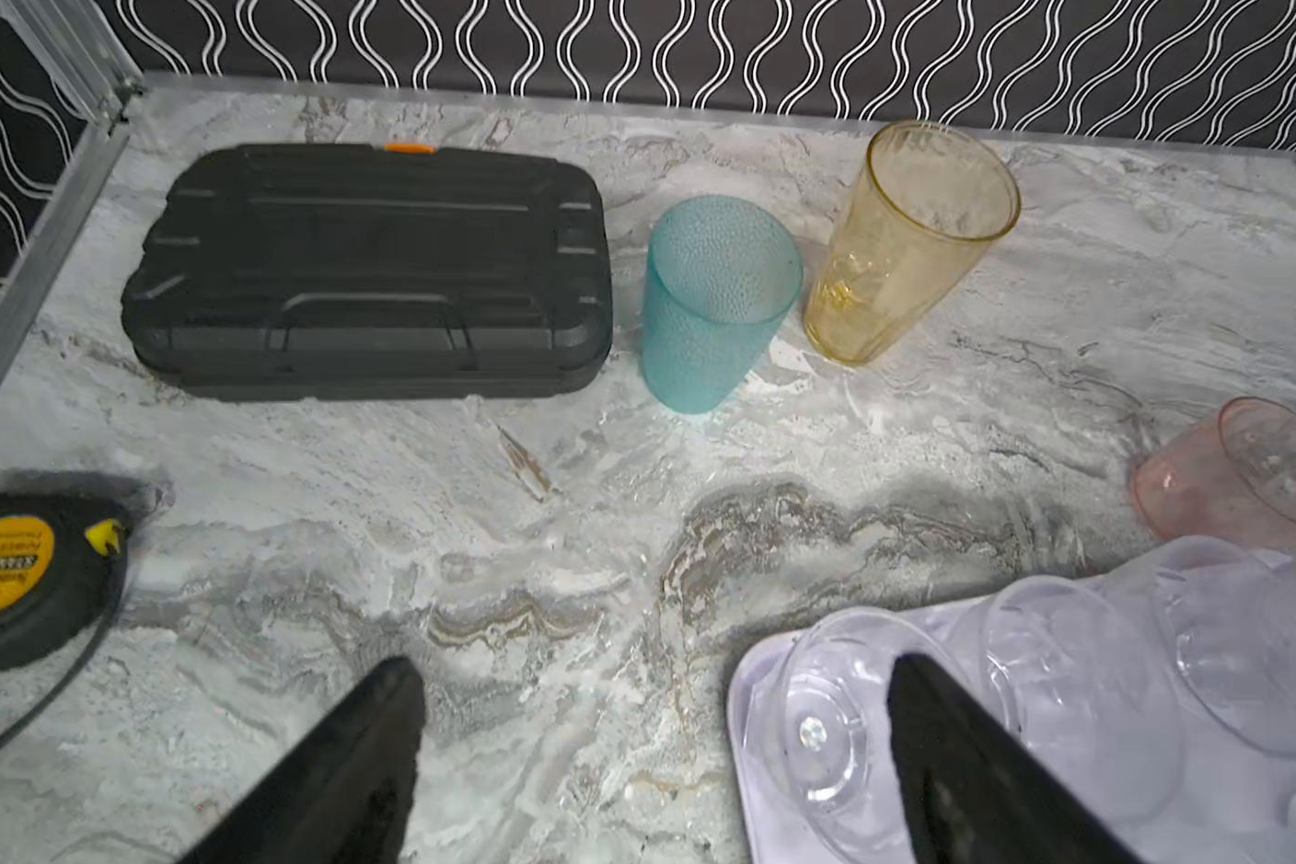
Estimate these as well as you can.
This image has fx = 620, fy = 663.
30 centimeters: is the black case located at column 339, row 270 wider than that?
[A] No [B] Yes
A

